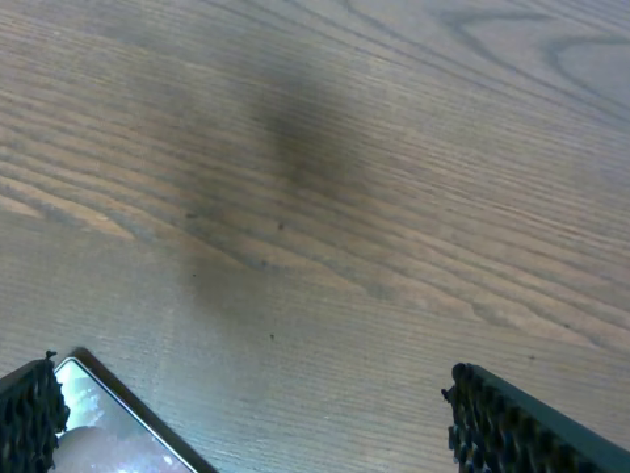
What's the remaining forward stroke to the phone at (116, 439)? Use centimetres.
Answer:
around 10.0 centimetres
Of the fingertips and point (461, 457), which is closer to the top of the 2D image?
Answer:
the fingertips
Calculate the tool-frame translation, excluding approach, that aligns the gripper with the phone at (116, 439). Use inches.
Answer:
left by 3.5 inches, down by 5.7 inches
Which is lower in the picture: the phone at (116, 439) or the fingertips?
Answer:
the phone at (116, 439)
